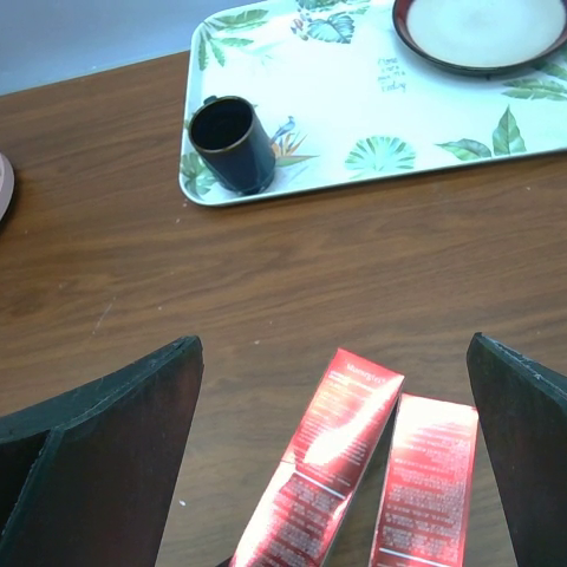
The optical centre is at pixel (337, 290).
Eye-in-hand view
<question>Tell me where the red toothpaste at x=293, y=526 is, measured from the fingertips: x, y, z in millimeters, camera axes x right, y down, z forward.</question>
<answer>(-28, 137, 154)</answer>
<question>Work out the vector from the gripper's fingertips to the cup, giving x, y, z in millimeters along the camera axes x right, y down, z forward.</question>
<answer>(-85, -141, 252)</answer>
